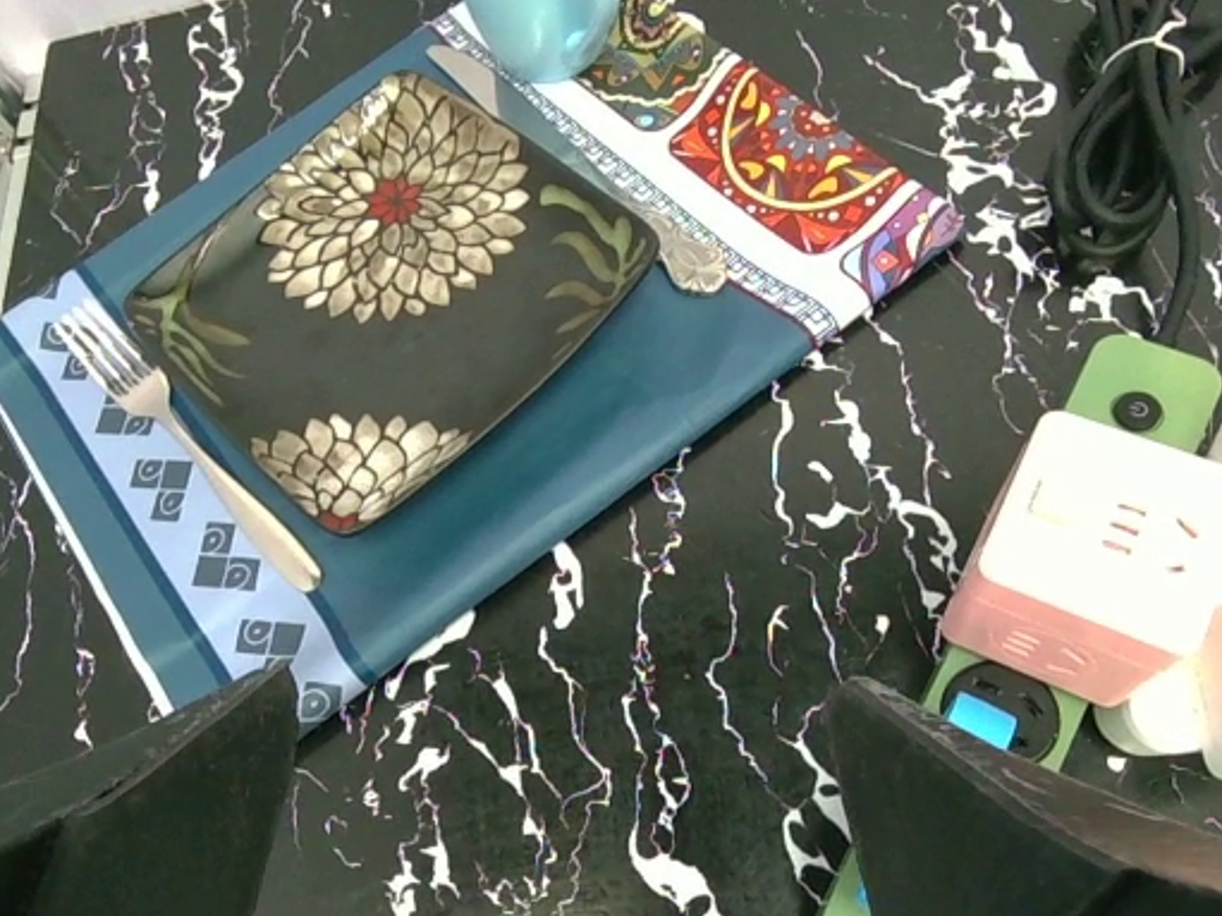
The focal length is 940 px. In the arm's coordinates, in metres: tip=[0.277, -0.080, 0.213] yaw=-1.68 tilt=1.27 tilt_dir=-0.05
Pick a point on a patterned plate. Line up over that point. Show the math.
Patterned plate: at (410, 278)
Going straight down, the gripper lands at: (666, 846)
Gap right in the picture ≈ -0.112 m
Gap up in the picture ≈ 0.256 m
Picture right, in the arm's axes = (cos(yaw), sin(yaw)) = (cos(-1.68), sin(-1.68)) = (-0.109, -0.994)
Picture up, in the arm's axes = (-sin(yaw), cos(yaw)) = (0.994, -0.109)
Move = gap right · picture right + gap up · picture up = -0.112 · (-0.109, -0.994) + 0.256 · (0.994, -0.109) = (0.267, 0.083) m
New position = tip + move = (0.277, -0.080) + (0.267, 0.083) = (0.544, 0.003) m
Length of the move = √(0.267² + 0.083²) = 0.280 m
Lined up before moving (within 0.02 m)? 0.280 ≥ 0.02, so no
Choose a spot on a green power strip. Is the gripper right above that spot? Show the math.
Green power strip: at (1149, 388)
Going straight down, the gripper lands at: (666, 846)
Gap right in the picture ≈ 0.181 m
Gap up in the picture ≈ 0.154 m
Picture right, in the arm's axes = (cos(yaw), sin(yaw)) = (cos(-1.68), sin(-1.68)) = (-0.109, -0.994)
Picture up, in the arm's axes = (-sin(yaw), cos(yaw)) = (0.994, -0.109)
Move = gap right · picture right + gap up · picture up = 0.181 · (-0.109, -0.994) + 0.154 · (0.994, -0.109) = (0.133, -0.197) m
New position = tip + move = (0.277, -0.080) + (0.133, -0.197) = (0.410, -0.277) m
Length of the move = √(0.133² + (-0.197)²) = 0.238 m
Lined up (within 0.02 m)? 0.238 ≥ 0.02, so no
